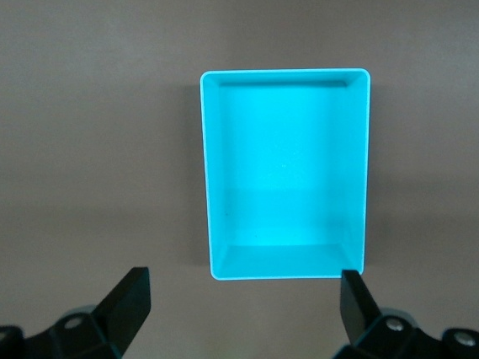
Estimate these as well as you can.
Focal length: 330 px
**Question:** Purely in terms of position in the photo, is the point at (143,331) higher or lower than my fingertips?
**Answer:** The point at (143,331) is lower in the photo.

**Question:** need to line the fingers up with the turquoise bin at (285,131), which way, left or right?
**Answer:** Right, judging by the image.

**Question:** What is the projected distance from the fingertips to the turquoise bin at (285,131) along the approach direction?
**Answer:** About 409 millimetres, forward only.

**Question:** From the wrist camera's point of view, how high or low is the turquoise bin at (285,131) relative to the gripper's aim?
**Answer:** Looks like 58 millimetres up.

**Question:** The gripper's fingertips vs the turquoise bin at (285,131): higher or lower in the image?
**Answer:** In the image, the gripper's fingertips appear lower than the turquoise bin at (285,131).

